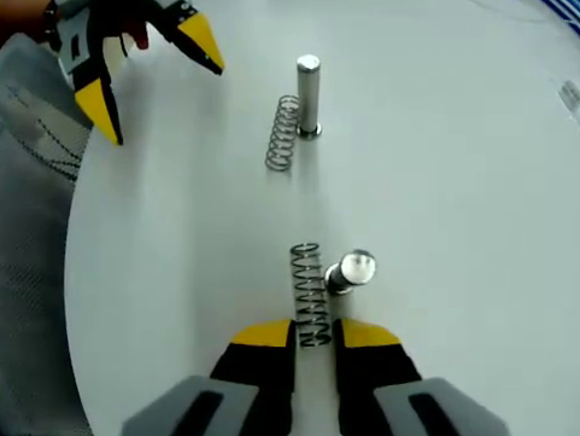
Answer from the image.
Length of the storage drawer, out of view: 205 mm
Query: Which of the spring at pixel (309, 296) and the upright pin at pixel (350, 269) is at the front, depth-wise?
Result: the upright pin
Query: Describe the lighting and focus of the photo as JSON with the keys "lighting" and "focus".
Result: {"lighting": "bright", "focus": "slightly soft"}
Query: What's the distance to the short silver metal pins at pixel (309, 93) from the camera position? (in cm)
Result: 12.1 centimetres
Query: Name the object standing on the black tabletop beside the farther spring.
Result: A metal pin, but the tabletop is white.
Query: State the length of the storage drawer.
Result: The storage drawer is 205 mm long.
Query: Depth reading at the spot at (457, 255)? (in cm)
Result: 12.7 centimetres
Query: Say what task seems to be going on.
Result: Grippers seem to be picking up coiled springs, perhaps to fit them onto the metal pins.
